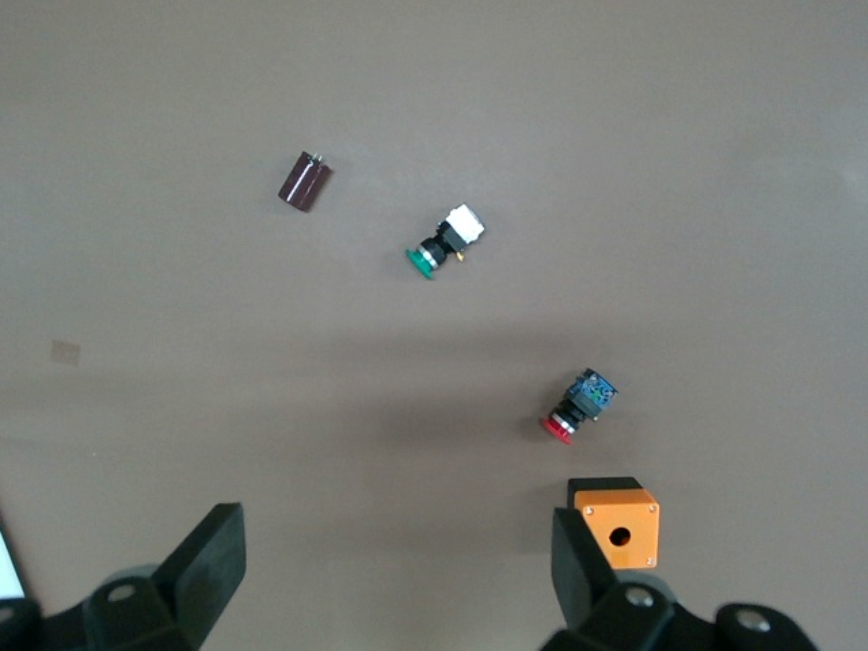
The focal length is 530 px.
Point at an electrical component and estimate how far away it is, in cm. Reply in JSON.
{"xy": [463, 227], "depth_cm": 51.3}
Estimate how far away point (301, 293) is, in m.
0.549
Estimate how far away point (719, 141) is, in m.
0.527
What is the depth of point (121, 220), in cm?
53.7
